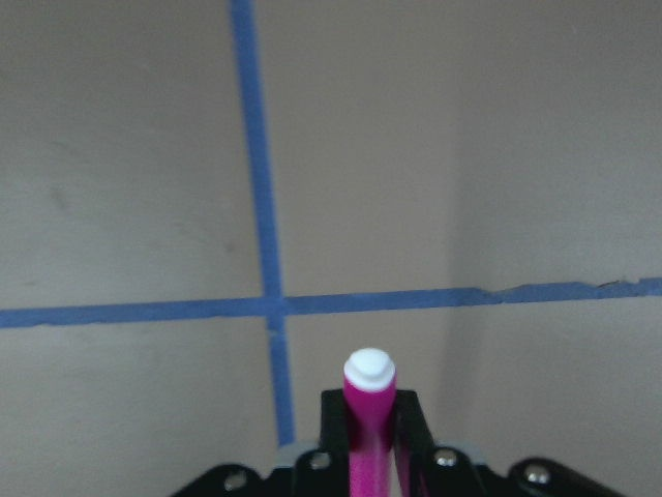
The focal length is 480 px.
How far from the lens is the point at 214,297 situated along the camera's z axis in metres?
0.275

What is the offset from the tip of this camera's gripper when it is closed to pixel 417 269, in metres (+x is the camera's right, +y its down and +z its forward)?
(0.036, -0.046, 0.115)

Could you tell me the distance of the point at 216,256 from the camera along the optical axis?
270 mm

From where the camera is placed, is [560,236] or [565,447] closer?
[560,236]

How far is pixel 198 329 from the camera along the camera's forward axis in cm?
27.8

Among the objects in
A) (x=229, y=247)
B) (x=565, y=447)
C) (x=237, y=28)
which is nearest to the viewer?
(x=237, y=28)

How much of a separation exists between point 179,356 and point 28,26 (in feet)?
0.626

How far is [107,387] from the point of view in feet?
0.932

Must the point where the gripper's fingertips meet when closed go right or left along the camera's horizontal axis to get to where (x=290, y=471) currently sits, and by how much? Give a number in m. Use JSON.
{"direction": "left", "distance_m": 0.022}

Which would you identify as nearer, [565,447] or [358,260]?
[358,260]

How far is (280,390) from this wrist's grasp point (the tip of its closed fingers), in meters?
0.138

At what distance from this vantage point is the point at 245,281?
273 mm

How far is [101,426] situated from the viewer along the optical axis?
28.9cm

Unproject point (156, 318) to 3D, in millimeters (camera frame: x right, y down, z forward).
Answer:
(-101, 40, 276)

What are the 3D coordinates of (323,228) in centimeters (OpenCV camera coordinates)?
(-0.6, -1.1, 26.8)

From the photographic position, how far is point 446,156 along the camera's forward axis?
0.262 m

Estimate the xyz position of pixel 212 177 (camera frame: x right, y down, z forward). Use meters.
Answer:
(-0.065, -0.038, 0.260)

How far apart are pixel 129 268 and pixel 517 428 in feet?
0.826

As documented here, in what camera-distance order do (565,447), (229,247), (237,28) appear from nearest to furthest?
(237,28) < (229,247) < (565,447)

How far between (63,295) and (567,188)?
0.949 ft

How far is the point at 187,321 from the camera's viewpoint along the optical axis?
0.909 feet

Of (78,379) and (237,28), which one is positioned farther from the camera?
(78,379)

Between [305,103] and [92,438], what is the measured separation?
0.235 metres

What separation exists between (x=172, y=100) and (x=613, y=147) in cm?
24.0

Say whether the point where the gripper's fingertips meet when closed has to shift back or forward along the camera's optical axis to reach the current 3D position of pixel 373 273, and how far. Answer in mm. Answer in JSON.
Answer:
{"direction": "forward", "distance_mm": 115}

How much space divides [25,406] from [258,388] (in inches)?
5.46

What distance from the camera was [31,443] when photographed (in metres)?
0.290
